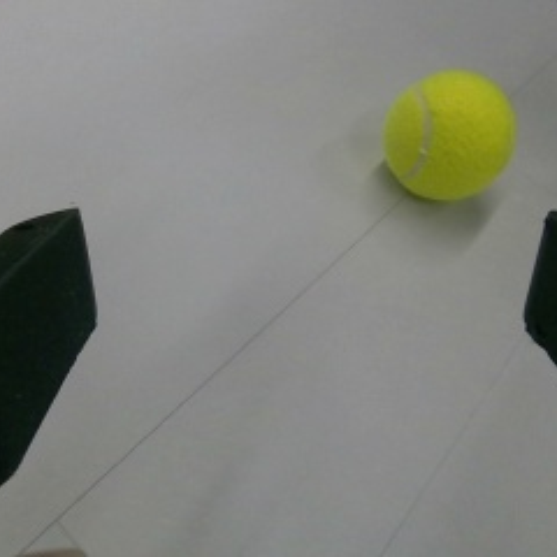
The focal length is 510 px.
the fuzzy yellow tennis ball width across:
6 cm
